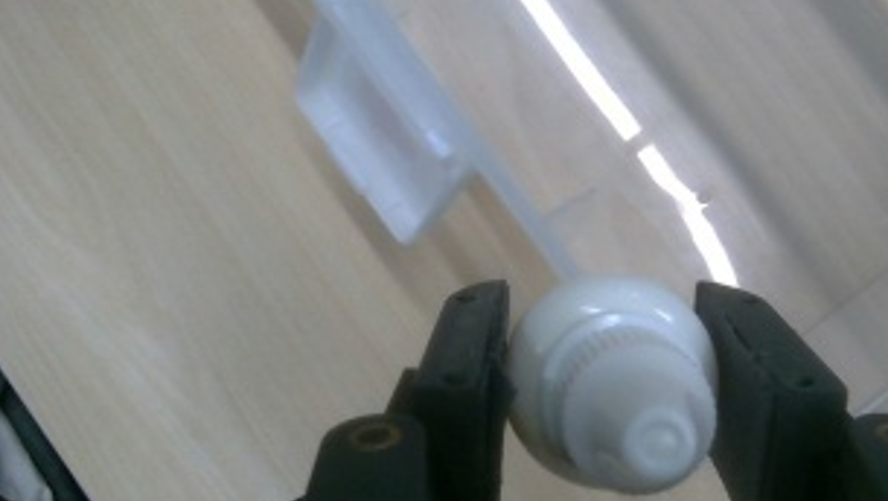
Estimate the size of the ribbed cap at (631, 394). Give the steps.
True size ≈ 2.0 cm
Opposite edges: (631, 327), (631, 490)
Size in pixels = 490 - 327 = 163 px
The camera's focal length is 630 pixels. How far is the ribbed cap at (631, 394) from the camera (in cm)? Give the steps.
Distance from the camera = focal length * true size / size in pixels = 630 * 2.0 / 163 = 7.7 cm
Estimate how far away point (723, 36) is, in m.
0.27
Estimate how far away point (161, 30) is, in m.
0.27
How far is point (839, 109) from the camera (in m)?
0.27
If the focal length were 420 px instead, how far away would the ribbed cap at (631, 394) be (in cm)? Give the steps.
Distance from the camera = focal length * true size / size in pixels = 420 * 2.0 / 163 = 5.2 cm
